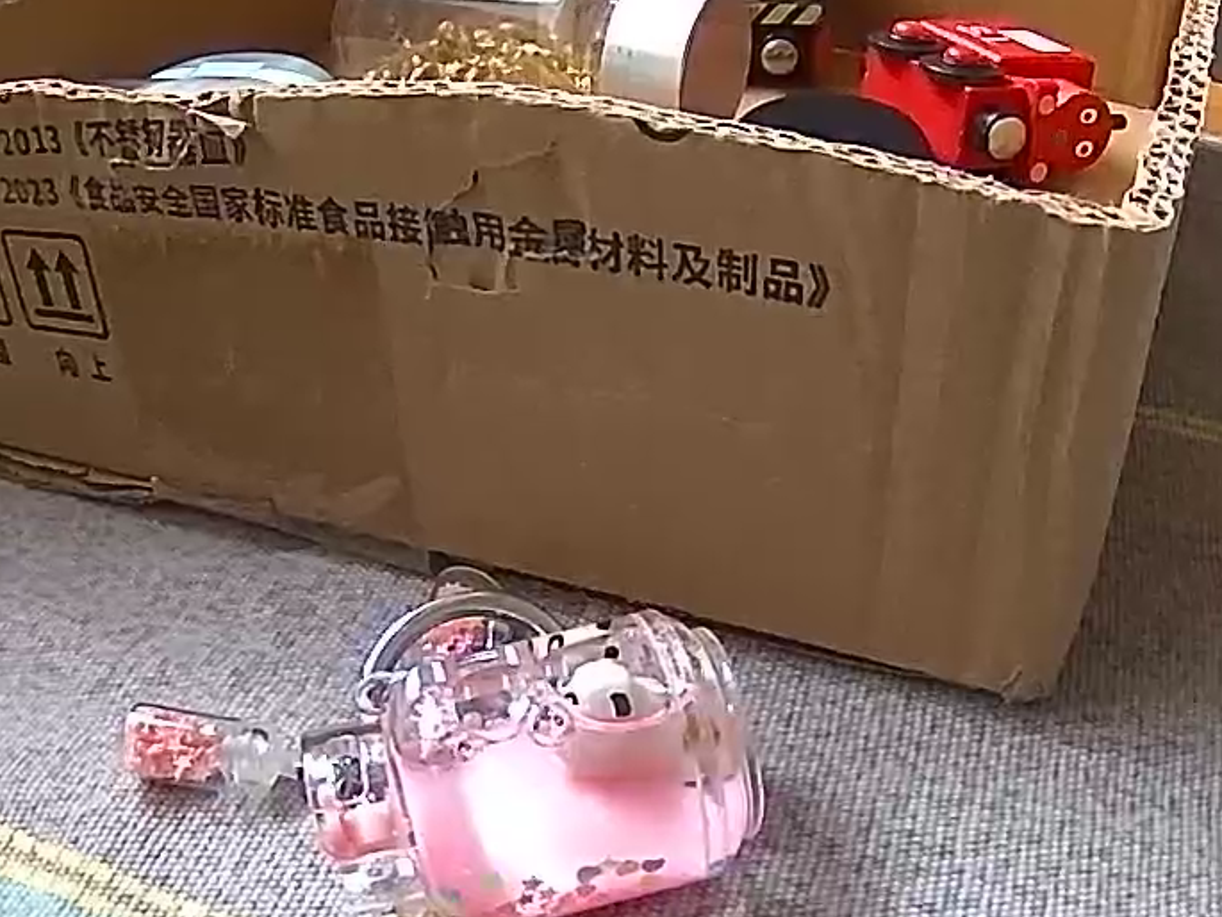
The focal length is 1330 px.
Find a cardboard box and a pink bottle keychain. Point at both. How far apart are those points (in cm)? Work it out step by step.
Cardboard box: at (789, 386), depth ≈ 15.9 cm
Pink bottle keychain: at (521, 766), depth ≈ 14.5 cm
Difference in the image plane ≈ 5.4 cm
Depth difference = 15.9 - 14.5 = 1.4 cm
Straight-line distance = √(difference in the image plane² + depth difference²) = √(5.4² + 1.4²) = 5.6 cm
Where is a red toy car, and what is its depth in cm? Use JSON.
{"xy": [996, 97], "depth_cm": 26.2}
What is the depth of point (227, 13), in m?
0.308
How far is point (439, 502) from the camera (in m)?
0.192
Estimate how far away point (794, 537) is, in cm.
17.5
